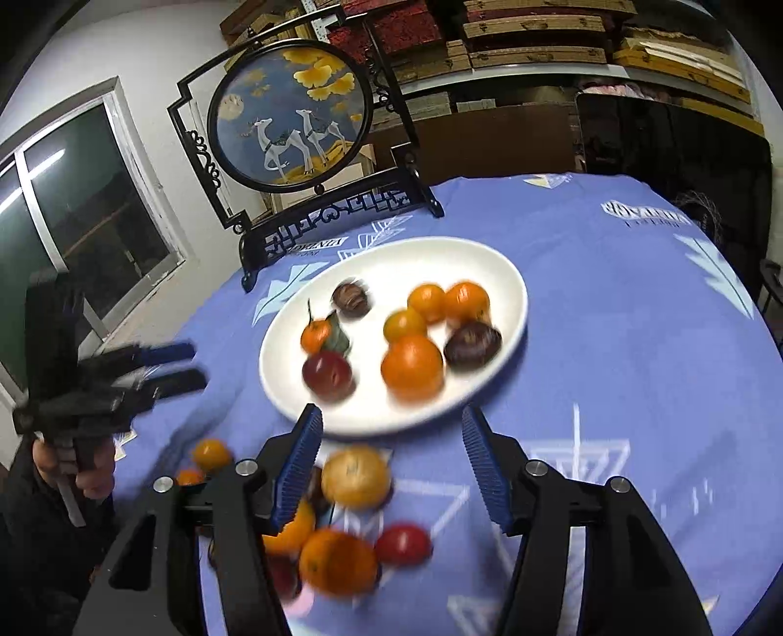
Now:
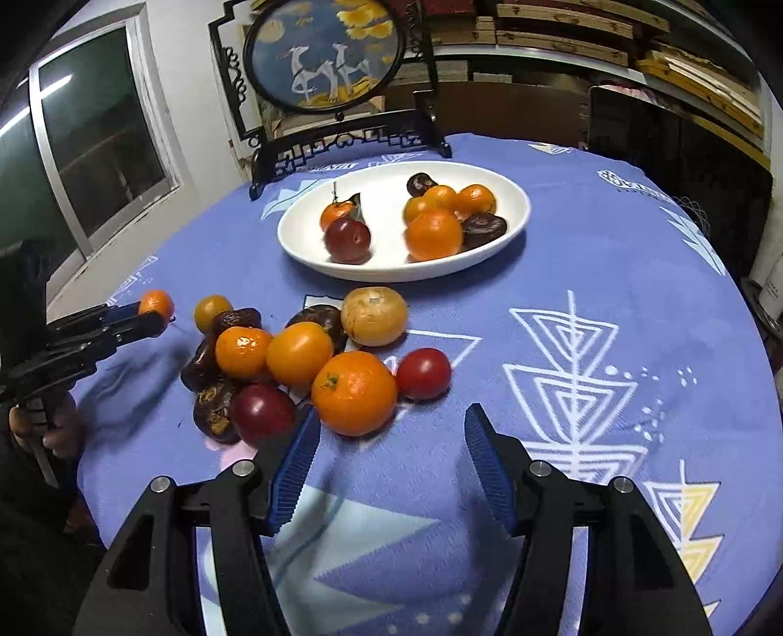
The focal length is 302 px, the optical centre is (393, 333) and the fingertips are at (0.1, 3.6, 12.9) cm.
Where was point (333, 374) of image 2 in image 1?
[313, 563]
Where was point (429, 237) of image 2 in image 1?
[407, 376]
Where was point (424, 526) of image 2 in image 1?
out of view
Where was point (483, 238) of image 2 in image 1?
[472, 362]
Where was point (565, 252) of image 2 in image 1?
[573, 344]
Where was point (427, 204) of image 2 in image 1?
[409, 318]
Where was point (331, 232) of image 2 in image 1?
[308, 371]
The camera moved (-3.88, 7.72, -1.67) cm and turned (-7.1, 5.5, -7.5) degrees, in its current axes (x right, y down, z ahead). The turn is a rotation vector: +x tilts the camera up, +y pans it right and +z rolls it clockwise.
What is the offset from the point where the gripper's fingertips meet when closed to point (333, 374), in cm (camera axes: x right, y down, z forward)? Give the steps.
Same point in image 1: (313, 563)
Lens distortion: too large to triangulate
Depth by eye ≈ 14.6 cm
Right of the camera = (x - centre x) × depth / focal length = (333 - 393) × 14.6 / 302 = -2.9 cm
Down from the camera = (y - centre y) × depth / focal length = (374 - 333) × 14.6 / 302 = 2.0 cm
Offset = (right, down, depth) - fingertips = (-2.9, 2.0, 14.6) - (0.1, 3.6, 12.9) = (-3.0, -1.6, 1.7) cm
Between the fingers? no
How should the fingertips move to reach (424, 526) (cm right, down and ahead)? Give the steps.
Same point in image 1: out of view, so can't triangulate
Depth by eye ≈ 11.7 cm
Right of the camera ≈ 1.4 cm
Down from the camera ≈ 8.8 cm
Offset = (right, down, depth) - fingertips = (1.4, 8.8, 11.7) - (0.1, 3.6, 12.9) = (1.3, 5.2, -1.2) cm
Between the fingers? no
